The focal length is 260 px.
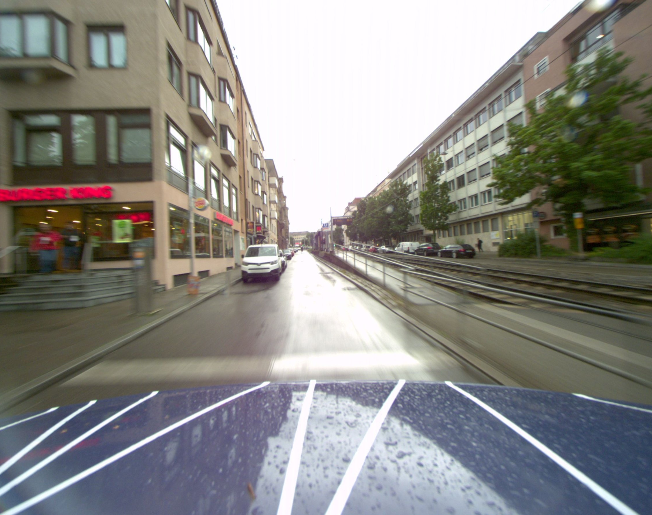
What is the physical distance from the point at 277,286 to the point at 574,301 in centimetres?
965

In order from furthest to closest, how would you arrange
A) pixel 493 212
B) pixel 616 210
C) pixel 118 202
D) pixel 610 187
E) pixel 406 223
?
pixel 406 223, pixel 493 212, pixel 616 210, pixel 610 187, pixel 118 202

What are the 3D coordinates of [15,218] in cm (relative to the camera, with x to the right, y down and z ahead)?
(-1145, -142, 910)

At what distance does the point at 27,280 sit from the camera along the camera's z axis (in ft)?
24.8

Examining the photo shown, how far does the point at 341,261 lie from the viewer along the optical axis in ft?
57.1

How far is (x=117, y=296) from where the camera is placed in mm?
7842

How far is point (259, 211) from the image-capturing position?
30.2m

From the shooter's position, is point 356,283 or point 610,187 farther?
point 610,187

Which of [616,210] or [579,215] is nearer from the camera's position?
[579,215]

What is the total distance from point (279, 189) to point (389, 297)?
62689 millimetres

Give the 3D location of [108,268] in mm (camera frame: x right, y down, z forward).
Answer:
(-7957, 409, 9248)

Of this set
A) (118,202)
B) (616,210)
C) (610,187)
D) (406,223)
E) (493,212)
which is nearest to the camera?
(118,202)

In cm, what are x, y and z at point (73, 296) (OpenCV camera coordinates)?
(-700, 108, 700)

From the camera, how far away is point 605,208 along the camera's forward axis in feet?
59.0

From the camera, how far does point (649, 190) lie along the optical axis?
50.7ft

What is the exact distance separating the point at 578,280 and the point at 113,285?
55.8ft

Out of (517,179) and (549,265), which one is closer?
(549,265)

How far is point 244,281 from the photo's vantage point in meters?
12.0

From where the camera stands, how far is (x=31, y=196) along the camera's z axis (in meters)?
8.83

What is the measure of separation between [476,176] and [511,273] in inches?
946

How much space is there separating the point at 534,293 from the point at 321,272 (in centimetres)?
1005

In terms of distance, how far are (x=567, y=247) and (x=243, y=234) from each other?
89.0 feet

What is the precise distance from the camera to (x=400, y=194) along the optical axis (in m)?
47.5
